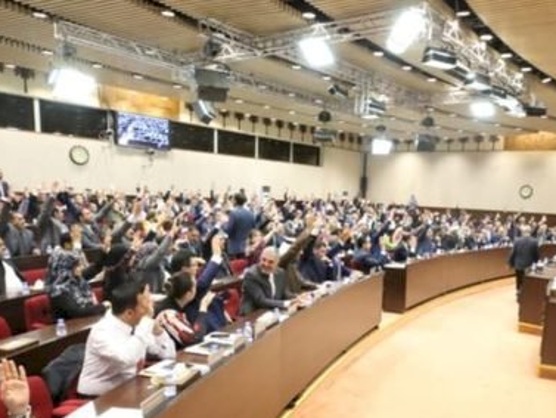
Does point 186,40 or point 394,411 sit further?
point 186,40

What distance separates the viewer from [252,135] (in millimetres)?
19216

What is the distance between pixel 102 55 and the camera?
1043 cm

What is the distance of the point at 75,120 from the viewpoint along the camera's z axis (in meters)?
14.6

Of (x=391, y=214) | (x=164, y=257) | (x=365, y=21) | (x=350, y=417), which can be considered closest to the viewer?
(x=350, y=417)

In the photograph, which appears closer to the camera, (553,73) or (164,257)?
(164,257)

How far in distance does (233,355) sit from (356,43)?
21.5ft

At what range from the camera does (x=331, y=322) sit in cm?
481

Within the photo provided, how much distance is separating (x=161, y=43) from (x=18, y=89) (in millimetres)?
6203

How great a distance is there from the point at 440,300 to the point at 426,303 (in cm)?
44

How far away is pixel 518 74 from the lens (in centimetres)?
886

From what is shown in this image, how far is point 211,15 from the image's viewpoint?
290 inches

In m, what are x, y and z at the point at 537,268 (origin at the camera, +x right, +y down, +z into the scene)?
(4.04, 0.91, 6.80)

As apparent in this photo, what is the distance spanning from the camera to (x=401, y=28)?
5805mm

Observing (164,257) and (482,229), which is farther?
(482,229)

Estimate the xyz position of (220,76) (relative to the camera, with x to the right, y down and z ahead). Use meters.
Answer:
(-0.95, -2.38, 9.05)

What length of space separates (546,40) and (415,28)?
8.97ft

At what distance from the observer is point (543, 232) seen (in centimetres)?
1165

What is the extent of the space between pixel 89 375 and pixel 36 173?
12.4 m

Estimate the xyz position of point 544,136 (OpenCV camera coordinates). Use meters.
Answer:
(11.07, -3.04, 18.28)

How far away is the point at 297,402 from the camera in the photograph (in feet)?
13.6

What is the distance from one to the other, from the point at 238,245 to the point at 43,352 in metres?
4.38

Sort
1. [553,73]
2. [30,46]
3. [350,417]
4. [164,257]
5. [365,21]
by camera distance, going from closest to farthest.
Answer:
[350,417]
[164,257]
[365,21]
[553,73]
[30,46]
